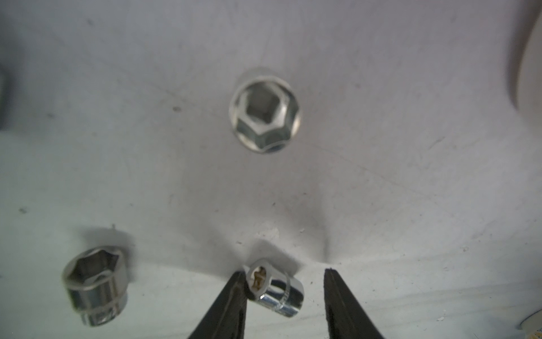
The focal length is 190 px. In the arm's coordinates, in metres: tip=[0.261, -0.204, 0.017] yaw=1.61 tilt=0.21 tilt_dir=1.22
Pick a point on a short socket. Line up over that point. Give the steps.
Short socket: pixel (275, 288)
Spot straight below the gripper: (278, 276)
Offset right in the picture ~ -0.003 m
Offset up in the picture ~ 0.005 m (measured parallel to the ground, though from here the point appears below the landing spot)
Picture right, in the arm's axes = (cos(yaw), sin(yaw)) = (cos(1.61), sin(1.61)) = (-0.039, 0.999)
Picture up, in the arm's axes = (-sin(yaw), cos(yaw)) = (-0.999, -0.039)
Move = offset right * picture right + offset up * picture up = -0.003 * (-0.039, 0.999) + 0.005 * (-0.999, -0.039) = (-0.005, -0.003) m
Target = tip + move = (0.261, -0.204) + (-0.005, -0.003) = (0.256, -0.207) m
Distance to move = sqrt((-0.005)**2 + (-0.003)**2) = 0.006 m
Already lined up (within 0.02 m)? 0.006 < 0.02, so yes
